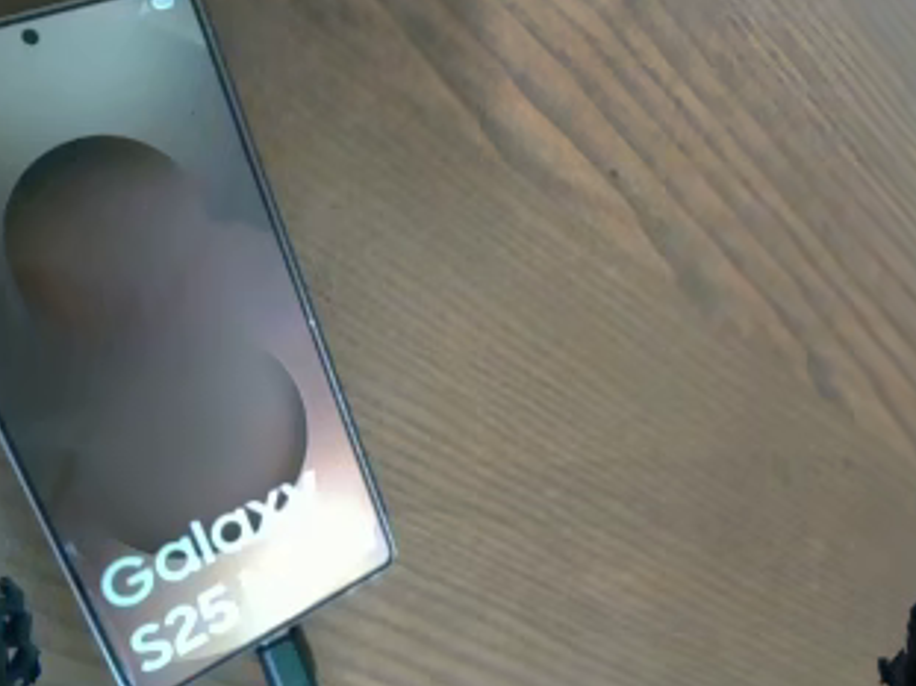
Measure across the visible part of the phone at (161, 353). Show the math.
True size ≈ 16.1 cm
Opposite edges: (6, 17), (286, 624)
Size in the image = √((286 - 6)² + (624 - 17)²) = 668 px
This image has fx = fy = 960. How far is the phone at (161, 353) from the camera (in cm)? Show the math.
Distance from the camera = focal length × true size / size in the image = 960 × 16.1 / 668 = 23.1 cm
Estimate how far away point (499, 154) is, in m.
0.290
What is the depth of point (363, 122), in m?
0.265
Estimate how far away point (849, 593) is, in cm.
40.8
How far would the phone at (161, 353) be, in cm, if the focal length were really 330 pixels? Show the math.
Distance from the camera = focal length × true size / size in the image = 330 × 16.1 / 668 = 8.0 cm
